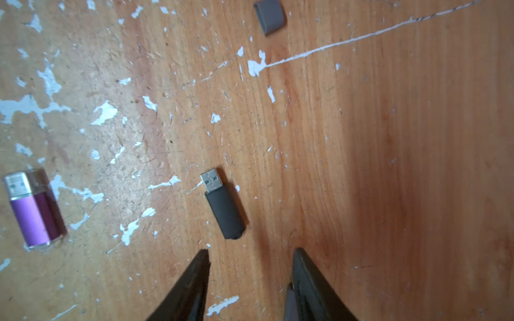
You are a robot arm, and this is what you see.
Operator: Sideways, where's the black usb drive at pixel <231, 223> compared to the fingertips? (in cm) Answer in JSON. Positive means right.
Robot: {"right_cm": -1.6}
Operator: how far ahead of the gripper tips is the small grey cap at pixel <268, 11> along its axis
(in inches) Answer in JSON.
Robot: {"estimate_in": 3.4}
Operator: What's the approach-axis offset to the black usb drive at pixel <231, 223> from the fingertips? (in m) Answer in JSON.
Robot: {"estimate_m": 0.035}
